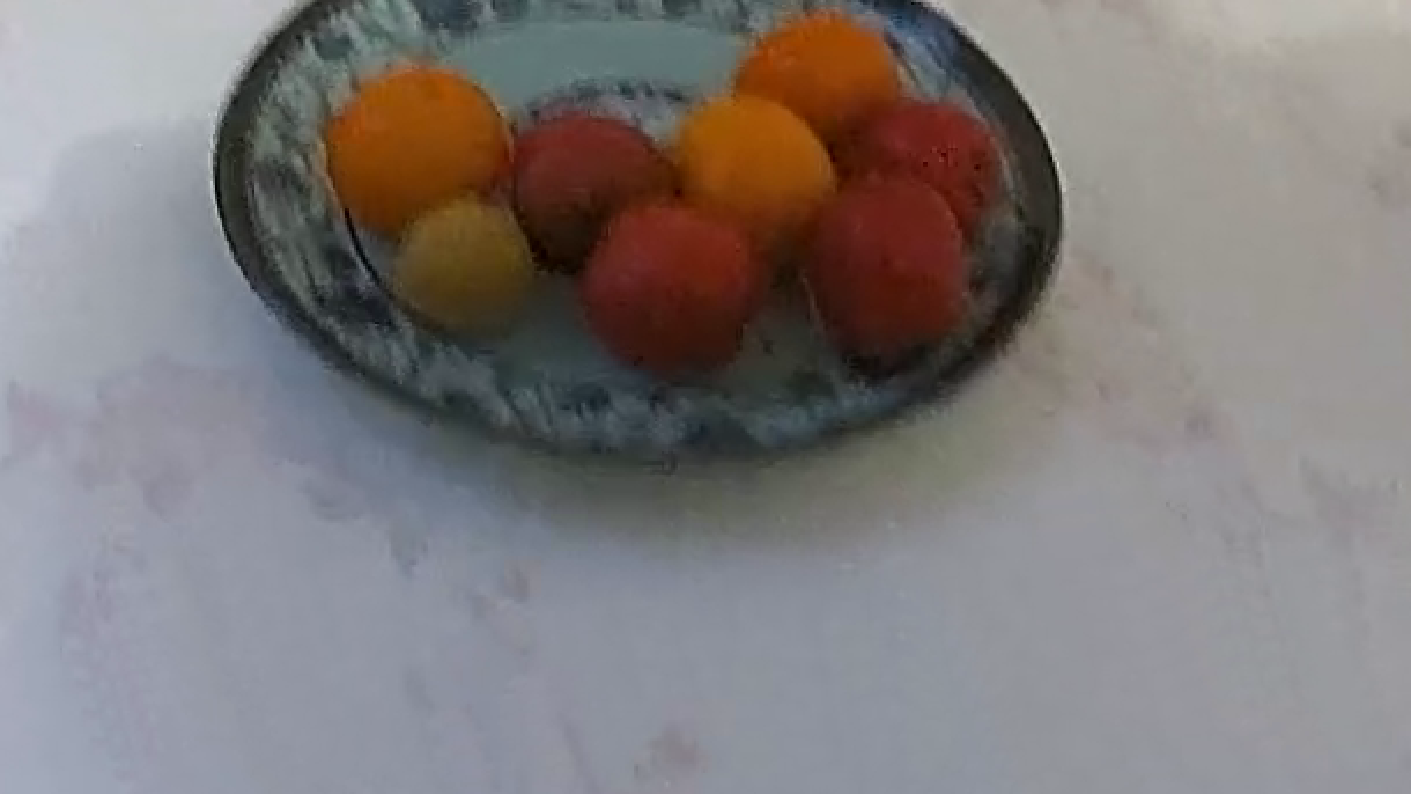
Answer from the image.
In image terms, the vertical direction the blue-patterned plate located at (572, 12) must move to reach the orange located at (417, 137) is down.
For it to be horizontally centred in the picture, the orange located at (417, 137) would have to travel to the right.
